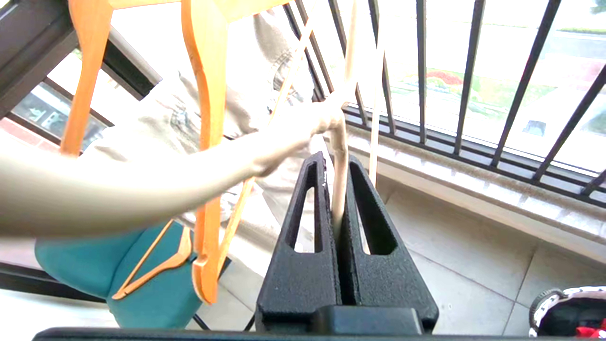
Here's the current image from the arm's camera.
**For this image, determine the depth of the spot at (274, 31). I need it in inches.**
about 21.6 inches

